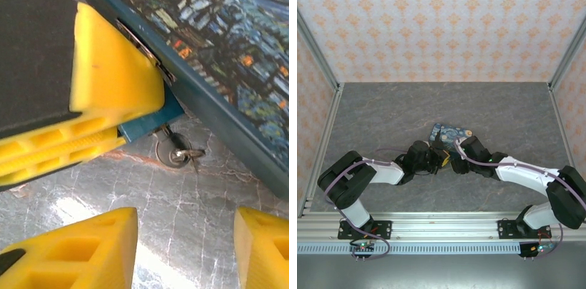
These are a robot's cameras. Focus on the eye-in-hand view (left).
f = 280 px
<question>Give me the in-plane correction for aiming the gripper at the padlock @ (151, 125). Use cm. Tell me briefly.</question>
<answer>1.3 cm to the left and 2.5 cm up.</answer>
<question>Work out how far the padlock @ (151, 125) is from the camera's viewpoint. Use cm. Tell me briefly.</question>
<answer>Looks like 10.1 cm.</answer>
